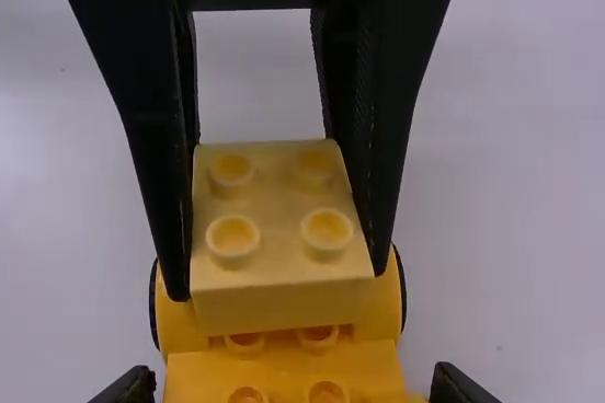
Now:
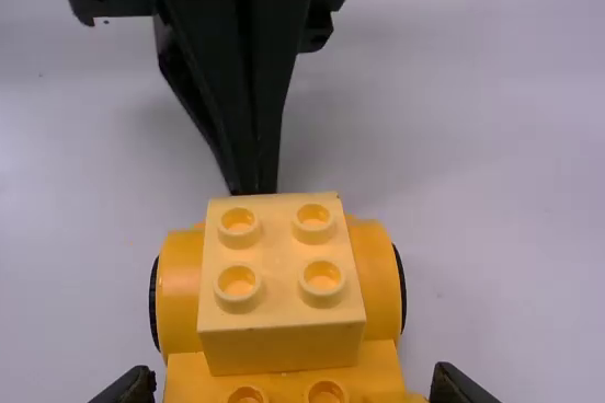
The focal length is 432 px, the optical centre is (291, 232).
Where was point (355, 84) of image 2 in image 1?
hidden
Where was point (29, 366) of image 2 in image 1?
[54, 402]
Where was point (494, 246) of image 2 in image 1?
[559, 291]
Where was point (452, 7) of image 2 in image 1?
[496, 17]
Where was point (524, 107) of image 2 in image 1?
[581, 133]
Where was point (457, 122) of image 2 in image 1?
[510, 146]
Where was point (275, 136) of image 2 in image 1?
moved
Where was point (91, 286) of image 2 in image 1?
[121, 312]
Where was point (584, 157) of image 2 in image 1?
out of view
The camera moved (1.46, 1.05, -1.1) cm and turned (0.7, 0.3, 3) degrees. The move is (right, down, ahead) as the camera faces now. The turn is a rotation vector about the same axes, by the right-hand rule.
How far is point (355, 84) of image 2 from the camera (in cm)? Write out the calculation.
In image 1: hidden, so can't triangulate
Depth ≈ 21.4 cm
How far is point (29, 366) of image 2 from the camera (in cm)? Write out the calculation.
In image 1: (54, 402)
Lens distortion: small
Without the rotation = (54, 402) rotated by (-0.7, -0.3, -3) degrees = (59, 421)
Parallax in y = 421 - 366 = 55 px
Pixels from centre = 421 - 232 = 189 px
Depth = (focal length * move down - pixels from centre * move ahead) / parallax = (432 * 1.05 - 189 * (-1.1)) / 55 = (453.6 - (-207.9)) / 55 = 661.5 / 55 = 12.0 cm
